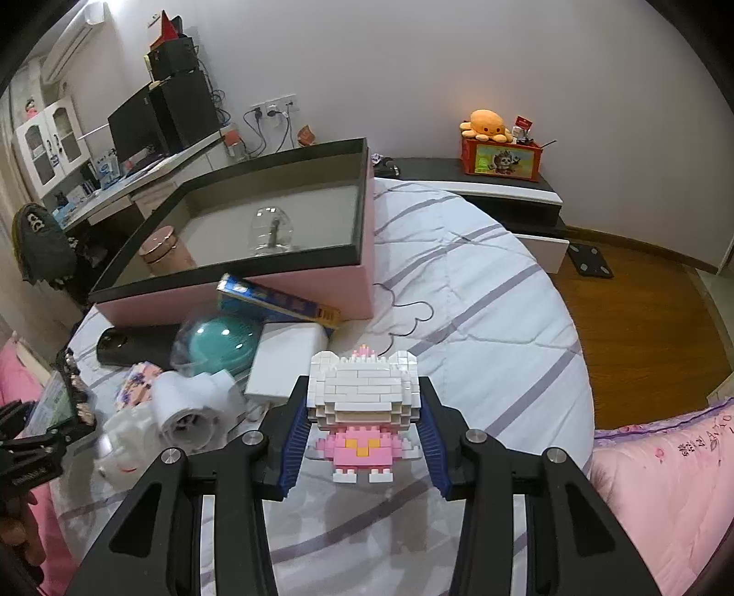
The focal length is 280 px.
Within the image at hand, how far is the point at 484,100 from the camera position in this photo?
896 mm

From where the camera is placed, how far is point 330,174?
0.332 meters

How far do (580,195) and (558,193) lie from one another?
0.493 feet

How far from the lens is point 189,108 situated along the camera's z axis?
0.838 meters

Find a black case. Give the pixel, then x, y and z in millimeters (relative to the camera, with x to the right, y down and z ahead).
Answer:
(133,346), at (-206, 29, 193)

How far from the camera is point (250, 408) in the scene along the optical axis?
161 mm

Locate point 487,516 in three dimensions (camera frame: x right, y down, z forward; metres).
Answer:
(0.028, 0.045, 0.046)

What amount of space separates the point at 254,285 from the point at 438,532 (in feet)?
0.566

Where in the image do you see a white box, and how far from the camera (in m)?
(287, 367), 0.155 m

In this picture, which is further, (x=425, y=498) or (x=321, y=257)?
(x=321, y=257)

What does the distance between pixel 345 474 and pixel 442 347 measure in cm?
10.5

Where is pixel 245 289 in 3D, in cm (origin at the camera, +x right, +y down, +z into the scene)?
(-7.1, -1.5, 16.3)

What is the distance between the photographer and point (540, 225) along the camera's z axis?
0.927 m

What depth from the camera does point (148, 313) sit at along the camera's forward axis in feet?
0.649

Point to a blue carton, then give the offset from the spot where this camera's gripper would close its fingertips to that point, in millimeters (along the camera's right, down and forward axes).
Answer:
[280,300], offset (-52, -45, 41)

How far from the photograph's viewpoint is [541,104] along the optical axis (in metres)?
0.819

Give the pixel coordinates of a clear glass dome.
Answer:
[271, 232]

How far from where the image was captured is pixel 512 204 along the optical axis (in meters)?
0.914

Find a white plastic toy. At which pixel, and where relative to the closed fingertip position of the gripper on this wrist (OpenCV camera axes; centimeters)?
(184, 408), offset (-9.1, 1.1, -1.2)

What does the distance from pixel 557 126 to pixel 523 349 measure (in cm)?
141.9

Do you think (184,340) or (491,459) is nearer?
(491,459)

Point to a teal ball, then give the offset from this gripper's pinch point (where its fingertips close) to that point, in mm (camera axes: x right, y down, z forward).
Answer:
(220, 339), offset (-92, -20, 38)

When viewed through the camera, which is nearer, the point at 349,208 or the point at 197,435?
the point at 197,435
